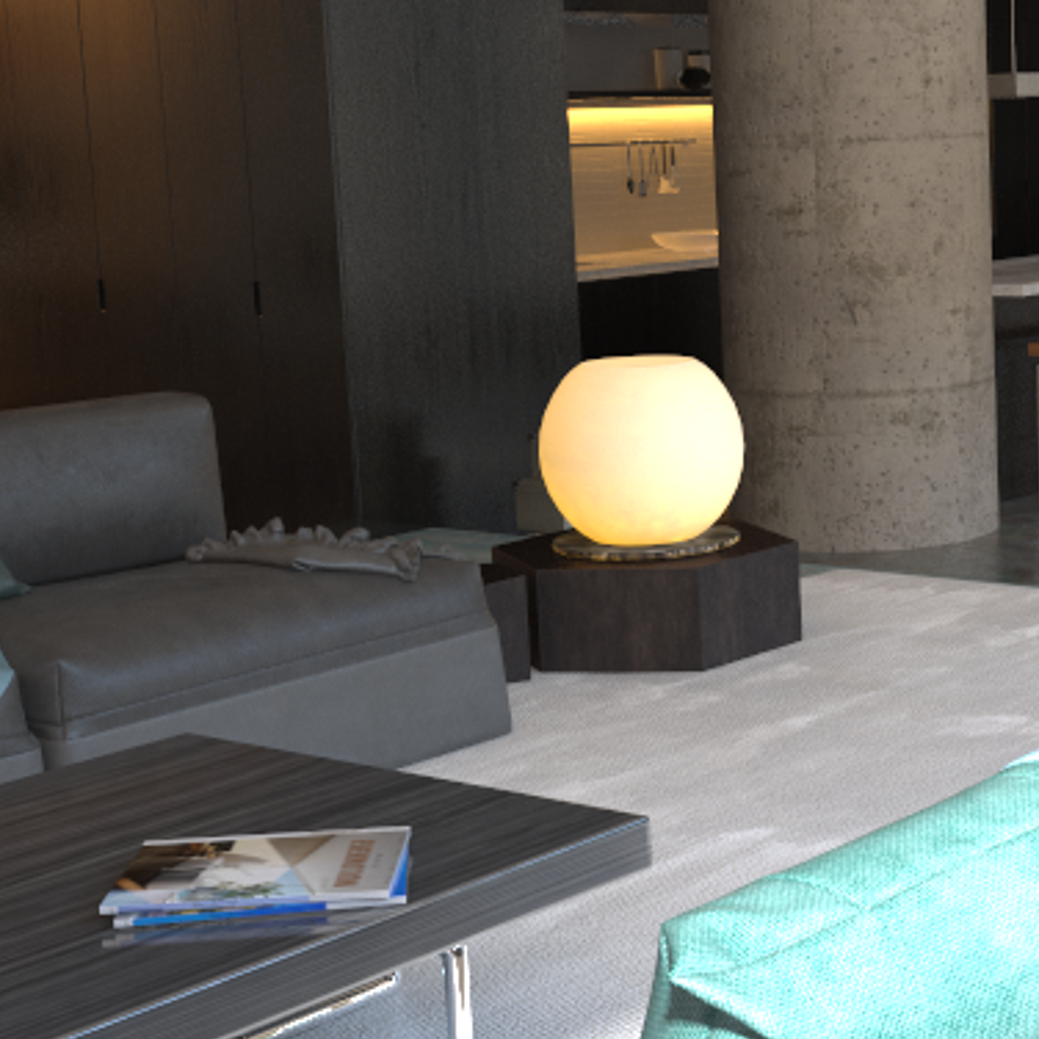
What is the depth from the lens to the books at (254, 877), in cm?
286.5
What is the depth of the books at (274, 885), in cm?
286.3
